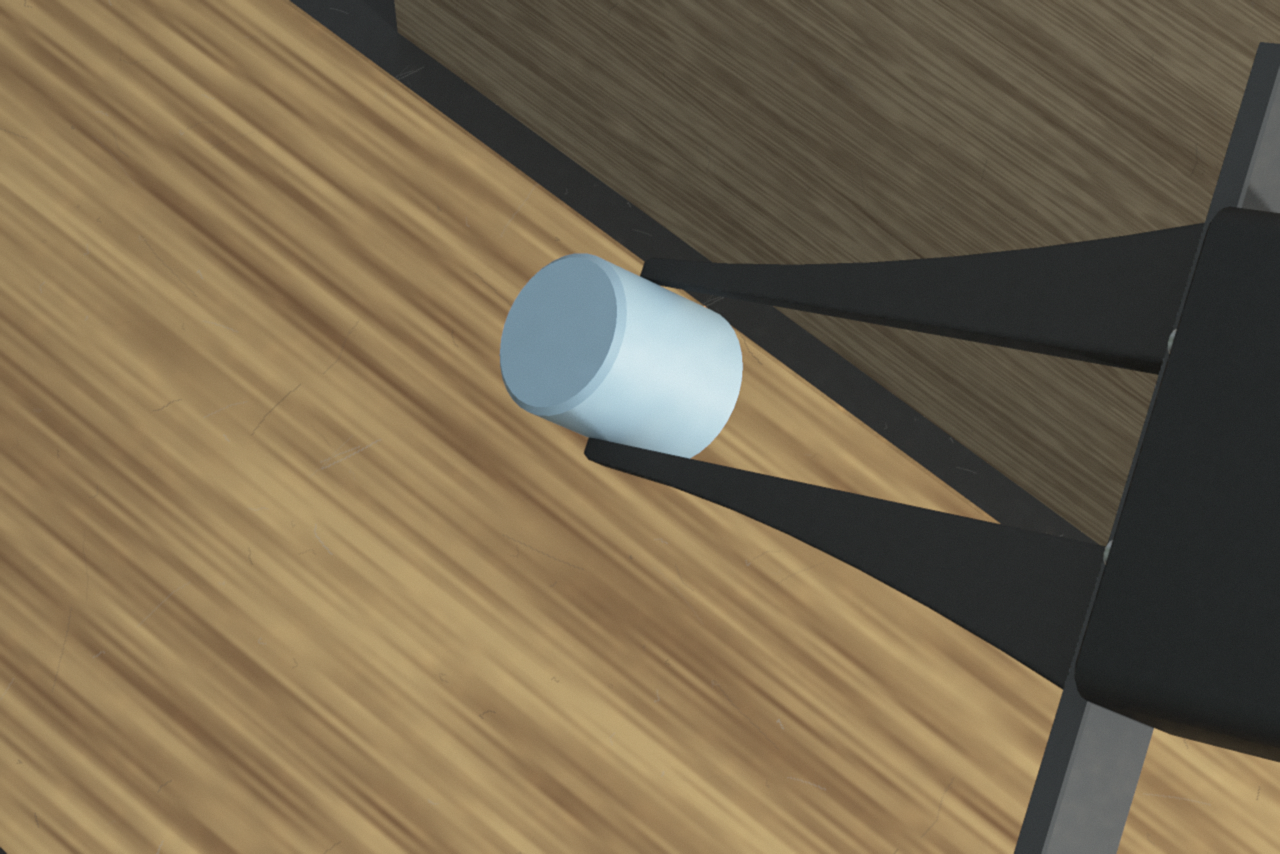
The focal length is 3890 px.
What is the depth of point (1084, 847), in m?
0.60
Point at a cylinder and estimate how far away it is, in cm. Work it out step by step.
Location: (620, 357)
Edges: (510, 309), (730, 413)
Size in pixels = sqrt((730 - 510)**2 + (413 - 309)**2) = 243 px
Physical size ~ 4.3 cm
Distance = focal length * physical size / size in pixels = 3890 * 4.3 / 243 = 68.8 cm
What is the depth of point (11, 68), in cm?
97.4
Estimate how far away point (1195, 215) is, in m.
1.40
